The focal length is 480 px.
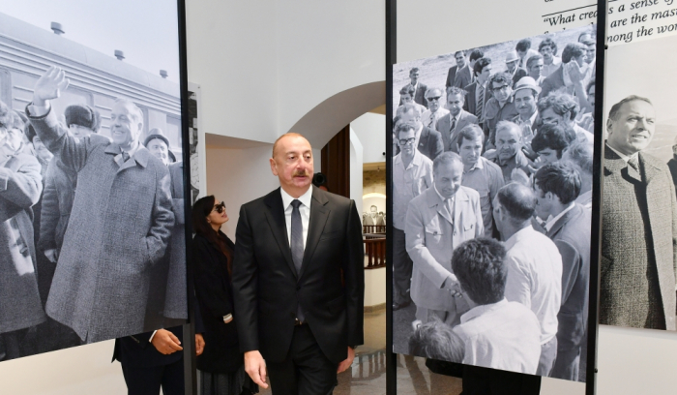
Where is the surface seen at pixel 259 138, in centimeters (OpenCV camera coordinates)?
(-76, -57, 461)

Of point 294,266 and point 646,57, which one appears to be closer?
point 294,266

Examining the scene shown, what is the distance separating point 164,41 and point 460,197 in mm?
1547

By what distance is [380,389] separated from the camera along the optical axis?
4.50 metres

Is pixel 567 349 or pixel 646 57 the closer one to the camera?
pixel 567 349

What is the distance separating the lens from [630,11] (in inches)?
111

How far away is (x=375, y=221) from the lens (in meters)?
22.7

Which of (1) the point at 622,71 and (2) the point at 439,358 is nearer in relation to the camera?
(2) the point at 439,358

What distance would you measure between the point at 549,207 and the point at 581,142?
0.31 meters

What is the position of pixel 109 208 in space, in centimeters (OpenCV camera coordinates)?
(-92, 4, 193)

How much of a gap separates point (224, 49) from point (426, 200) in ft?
8.72

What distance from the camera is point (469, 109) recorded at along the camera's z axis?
2260 mm

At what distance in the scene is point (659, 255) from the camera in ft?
8.69

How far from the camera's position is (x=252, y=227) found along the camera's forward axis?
7.58 feet

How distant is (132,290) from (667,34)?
122 inches

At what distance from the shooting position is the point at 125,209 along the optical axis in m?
1.98

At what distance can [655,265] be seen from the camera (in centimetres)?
266

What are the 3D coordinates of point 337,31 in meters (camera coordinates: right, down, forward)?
(-0.01, -1.49, 4.28)

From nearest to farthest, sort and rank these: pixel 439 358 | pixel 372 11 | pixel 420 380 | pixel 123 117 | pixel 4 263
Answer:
pixel 4 263 → pixel 123 117 → pixel 439 358 → pixel 372 11 → pixel 420 380

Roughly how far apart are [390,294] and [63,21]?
1855mm

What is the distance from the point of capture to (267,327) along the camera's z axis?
2252mm

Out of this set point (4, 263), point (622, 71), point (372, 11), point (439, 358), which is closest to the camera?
point (4, 263)

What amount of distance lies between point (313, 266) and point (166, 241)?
2.21 feet
